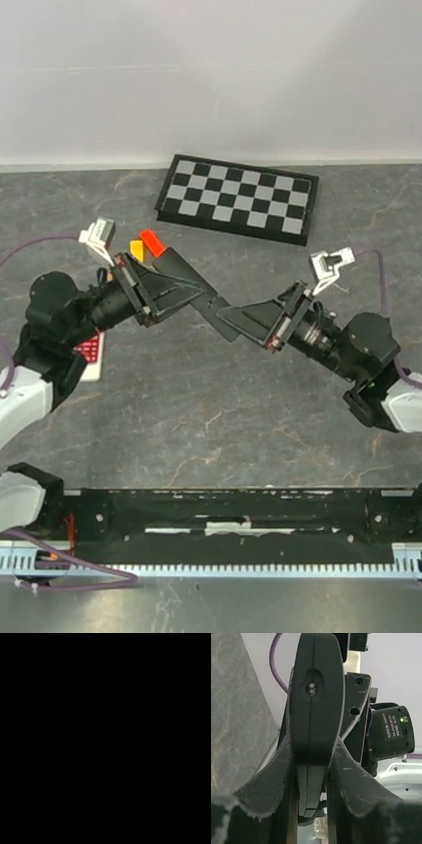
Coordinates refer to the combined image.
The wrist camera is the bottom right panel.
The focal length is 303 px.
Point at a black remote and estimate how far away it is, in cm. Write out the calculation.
Pixel: (318, 695)
Edge pixels: (289, 722), (340, 728)
Apparent size = √((340 − 289)² + (728 − 722)²) = 51 px
Physical size ≈ 1.5 cm
Distance = focal length × physical size ÷ apparent size = 303 × 1.5 ÷ 51 = 8.9 cm
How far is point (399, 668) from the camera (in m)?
0.776
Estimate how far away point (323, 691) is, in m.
0.092
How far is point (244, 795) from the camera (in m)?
0.078
